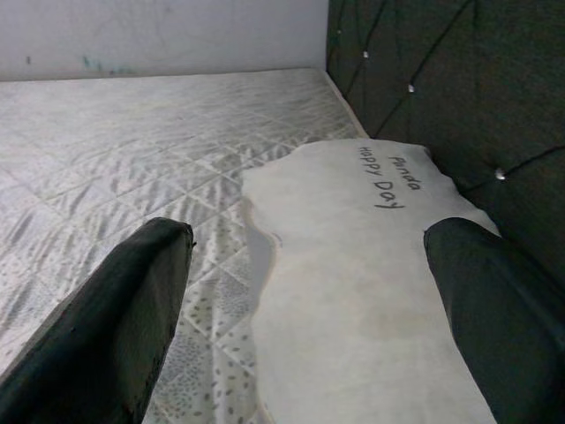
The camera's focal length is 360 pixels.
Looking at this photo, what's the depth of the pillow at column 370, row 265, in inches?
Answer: The depth is 13.5in.
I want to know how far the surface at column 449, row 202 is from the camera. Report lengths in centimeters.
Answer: Looks like 41.9cm.
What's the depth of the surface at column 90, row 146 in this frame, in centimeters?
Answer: 86.6cm, roughly.
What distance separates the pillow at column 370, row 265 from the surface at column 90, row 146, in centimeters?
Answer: Close to 78.7cm.
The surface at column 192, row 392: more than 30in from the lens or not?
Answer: nope
